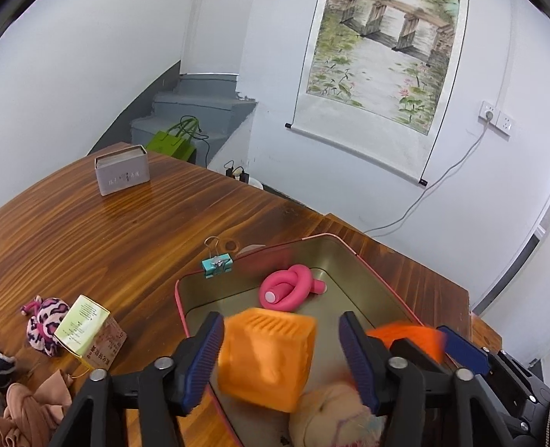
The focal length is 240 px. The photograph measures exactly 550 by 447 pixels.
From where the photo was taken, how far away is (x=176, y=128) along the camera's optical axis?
3.975 feet

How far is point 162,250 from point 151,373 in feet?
0.80

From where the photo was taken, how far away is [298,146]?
50.81 inches

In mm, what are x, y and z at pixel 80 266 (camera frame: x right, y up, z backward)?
(-259, -46, -234)

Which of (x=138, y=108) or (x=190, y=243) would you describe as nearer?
(x=190, y=243)

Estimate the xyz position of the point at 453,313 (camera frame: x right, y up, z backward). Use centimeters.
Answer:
(25.7, -12.0, -25.4)

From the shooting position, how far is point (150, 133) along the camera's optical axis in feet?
4.59

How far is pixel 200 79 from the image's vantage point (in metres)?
1.56

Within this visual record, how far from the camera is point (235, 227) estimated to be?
1.113ft

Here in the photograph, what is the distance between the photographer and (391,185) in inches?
41.55

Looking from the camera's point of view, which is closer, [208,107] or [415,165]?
[415,165]

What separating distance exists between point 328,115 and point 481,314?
1374 mm

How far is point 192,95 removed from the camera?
1.55 metres

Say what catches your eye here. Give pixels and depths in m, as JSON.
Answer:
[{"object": "tin tray", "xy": [351, 256], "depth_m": 0.240}]

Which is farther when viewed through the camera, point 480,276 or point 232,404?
point 480,276

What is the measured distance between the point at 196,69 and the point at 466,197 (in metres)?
2.00

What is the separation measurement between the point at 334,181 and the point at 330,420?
121.8 centimetres

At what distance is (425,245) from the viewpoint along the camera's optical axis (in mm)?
1043
